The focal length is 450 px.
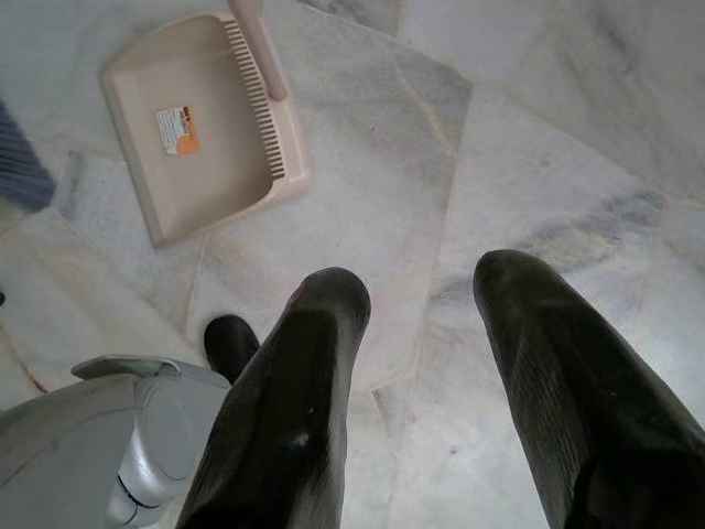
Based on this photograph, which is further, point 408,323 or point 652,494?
point 408,323

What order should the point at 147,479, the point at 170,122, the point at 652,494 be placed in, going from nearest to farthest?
the point at 652,494 < the point at 147,479 < the point at 170,122

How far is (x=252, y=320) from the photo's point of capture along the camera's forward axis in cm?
63.4

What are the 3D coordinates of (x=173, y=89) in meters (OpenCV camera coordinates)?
(-0.249, -0.238, 0.602)

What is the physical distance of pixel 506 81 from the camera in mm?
666

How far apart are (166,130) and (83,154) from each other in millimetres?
124

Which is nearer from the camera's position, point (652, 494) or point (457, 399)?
point (652, 494)

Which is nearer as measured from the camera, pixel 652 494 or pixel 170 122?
pixel 652 494

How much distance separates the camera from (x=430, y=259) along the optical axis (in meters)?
0.651

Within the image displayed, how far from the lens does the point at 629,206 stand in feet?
2.221

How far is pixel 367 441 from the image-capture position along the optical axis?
0.640m

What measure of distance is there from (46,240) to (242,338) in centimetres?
30.7

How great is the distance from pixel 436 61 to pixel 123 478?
2.090ft

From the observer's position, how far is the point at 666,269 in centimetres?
67.9

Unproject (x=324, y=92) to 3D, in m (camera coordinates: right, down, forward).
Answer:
(-0.044, -0.248, 0.639)

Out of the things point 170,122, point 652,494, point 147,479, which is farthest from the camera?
point 170,122

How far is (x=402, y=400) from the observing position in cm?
64.4

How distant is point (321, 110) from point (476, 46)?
0.256 m

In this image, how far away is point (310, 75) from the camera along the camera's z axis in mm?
637

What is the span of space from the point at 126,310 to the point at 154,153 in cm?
22.3

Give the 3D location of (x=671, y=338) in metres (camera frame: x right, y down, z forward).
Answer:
(0.486, 0.116, 0.678)

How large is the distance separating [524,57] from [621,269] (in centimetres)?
35.5

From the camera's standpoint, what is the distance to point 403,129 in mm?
651
